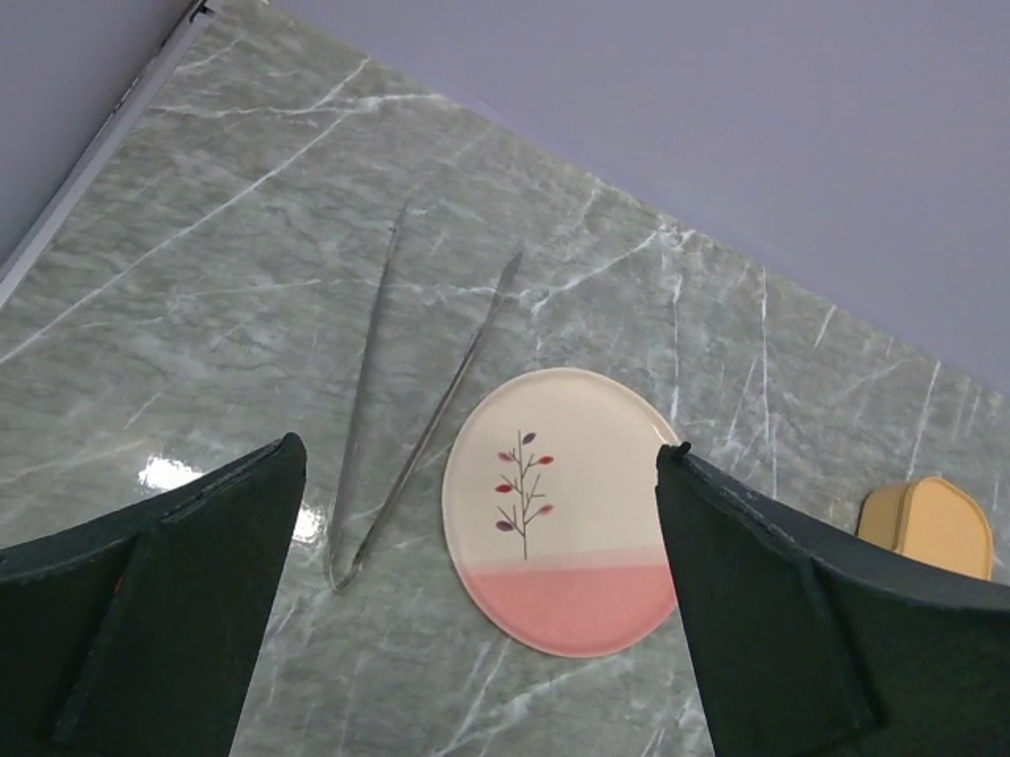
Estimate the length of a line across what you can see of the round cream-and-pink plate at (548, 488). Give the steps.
Real span ~ 20.6 cm
Edge pixels: (557, 653), (560, 368)
Span in the image = sqrt((560 - 557)**2 + (653 - 368)**2) = 285 px
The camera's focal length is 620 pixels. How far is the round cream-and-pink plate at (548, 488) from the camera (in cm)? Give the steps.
Depth = focal length * real span / span in the image = 620 * 20.6 / 285 = 44.8 cm
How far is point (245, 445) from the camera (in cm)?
39.7
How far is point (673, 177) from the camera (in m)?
0.555
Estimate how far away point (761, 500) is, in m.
0.107
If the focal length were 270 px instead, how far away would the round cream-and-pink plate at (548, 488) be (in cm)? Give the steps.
Depth = focal length * real span / span in the image = 270 * 20.6 / 285 = 19.5 cm
